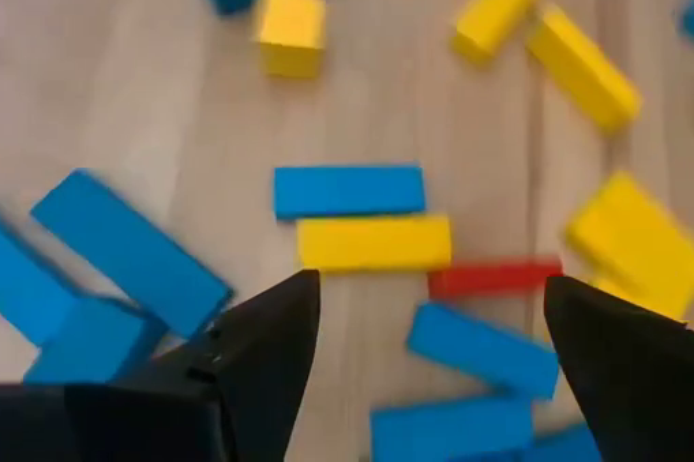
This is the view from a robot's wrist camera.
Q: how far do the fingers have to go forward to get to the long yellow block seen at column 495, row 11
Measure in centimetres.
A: 19.1cm
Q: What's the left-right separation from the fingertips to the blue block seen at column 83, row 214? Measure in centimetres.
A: left: 15.0cm
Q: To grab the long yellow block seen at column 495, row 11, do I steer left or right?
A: right
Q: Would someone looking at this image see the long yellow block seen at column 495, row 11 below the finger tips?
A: no
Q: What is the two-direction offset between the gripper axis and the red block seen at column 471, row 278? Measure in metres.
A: right: 0.026m / down: 0.044m
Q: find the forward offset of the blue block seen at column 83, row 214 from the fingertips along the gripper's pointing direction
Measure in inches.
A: 3.5in
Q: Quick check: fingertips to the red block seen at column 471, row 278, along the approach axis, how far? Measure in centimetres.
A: 9.5cm
